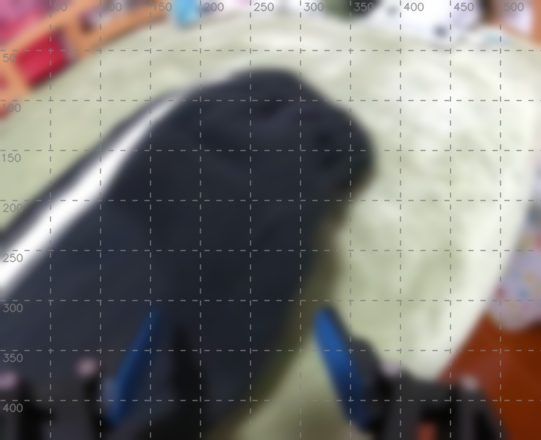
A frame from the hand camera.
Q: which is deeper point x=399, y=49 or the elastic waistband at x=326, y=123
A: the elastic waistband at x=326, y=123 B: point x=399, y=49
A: B
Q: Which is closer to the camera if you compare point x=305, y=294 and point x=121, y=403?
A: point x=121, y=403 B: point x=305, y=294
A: A
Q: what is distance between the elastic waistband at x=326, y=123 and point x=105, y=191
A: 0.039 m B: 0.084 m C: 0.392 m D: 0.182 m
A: D
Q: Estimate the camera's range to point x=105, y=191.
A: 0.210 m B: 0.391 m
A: A
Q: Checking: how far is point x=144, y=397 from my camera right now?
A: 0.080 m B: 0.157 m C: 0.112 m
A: C
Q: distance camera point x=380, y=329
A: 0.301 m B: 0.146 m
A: B
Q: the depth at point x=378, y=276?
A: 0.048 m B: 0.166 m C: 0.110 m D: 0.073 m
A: B
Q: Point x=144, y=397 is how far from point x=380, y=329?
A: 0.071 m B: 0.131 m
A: B
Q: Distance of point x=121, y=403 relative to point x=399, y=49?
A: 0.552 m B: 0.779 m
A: A
